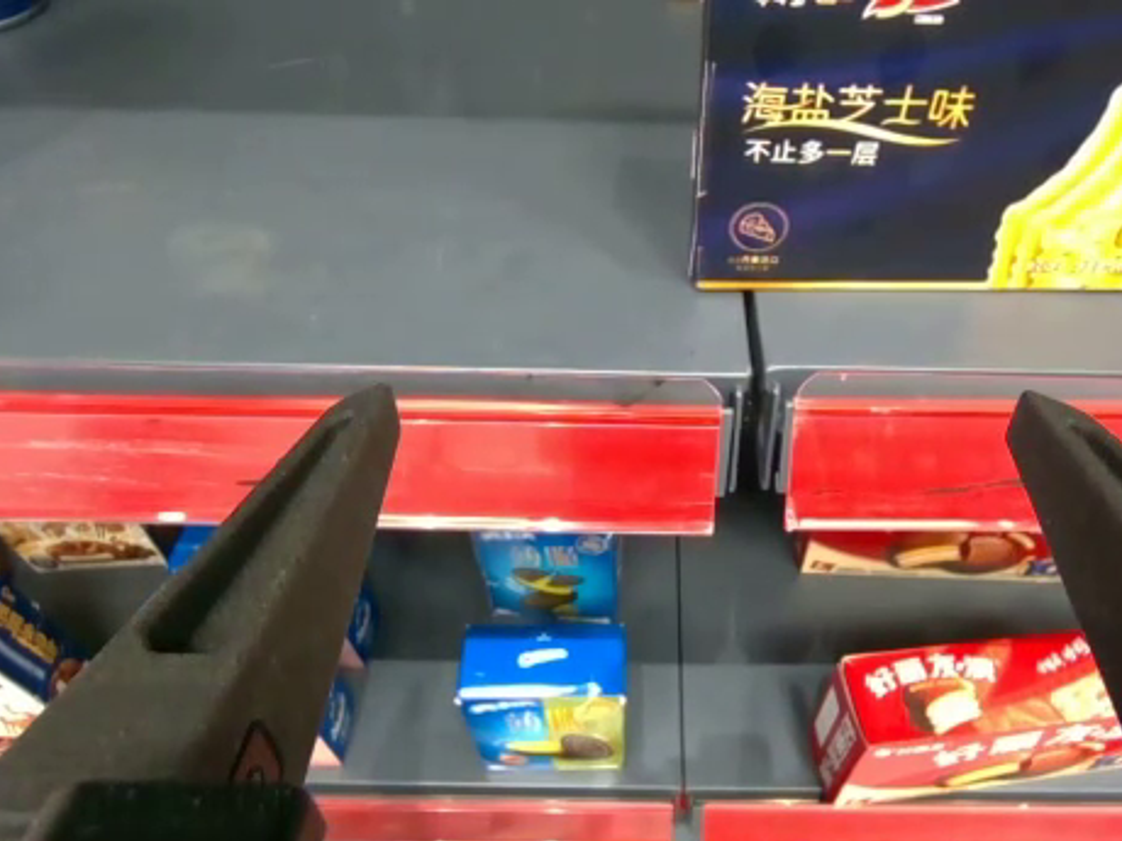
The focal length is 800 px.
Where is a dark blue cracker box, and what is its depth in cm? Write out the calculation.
Pixel: (540, 686)
Opposite edges: (457, 697), (625, 697)
Apparent size = 625 - 457 = 168 px
Physical size ≈ 9.5 cm
Depth = focal length × physical size / apparent size = 800 × 9.5 / 168 = 45.2 cm
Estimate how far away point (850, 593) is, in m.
0.624
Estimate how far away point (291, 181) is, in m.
0.277
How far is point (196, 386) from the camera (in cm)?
22.5
